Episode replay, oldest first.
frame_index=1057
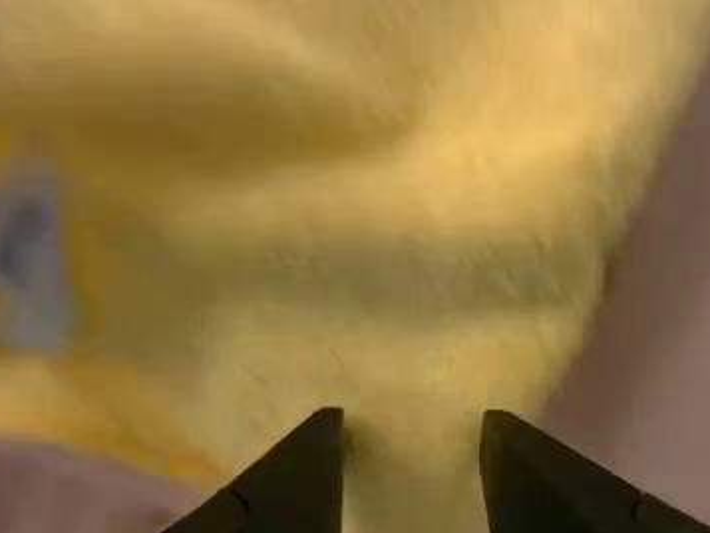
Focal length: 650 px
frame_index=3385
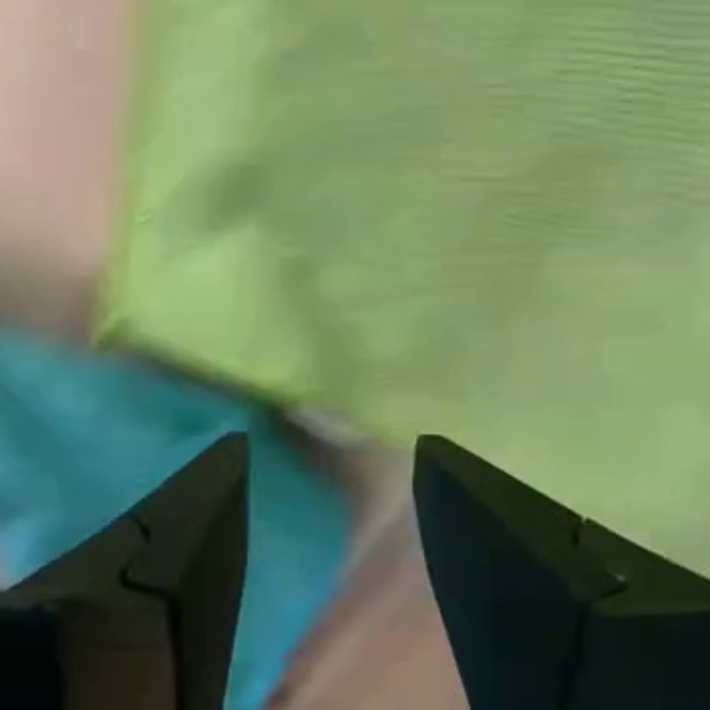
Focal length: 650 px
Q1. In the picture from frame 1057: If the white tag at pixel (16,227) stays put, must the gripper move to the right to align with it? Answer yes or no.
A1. no

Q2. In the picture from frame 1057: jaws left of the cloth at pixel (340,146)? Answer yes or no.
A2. no

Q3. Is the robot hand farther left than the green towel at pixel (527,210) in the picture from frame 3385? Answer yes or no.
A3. yes

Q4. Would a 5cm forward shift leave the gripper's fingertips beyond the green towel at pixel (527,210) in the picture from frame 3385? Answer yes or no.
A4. yes

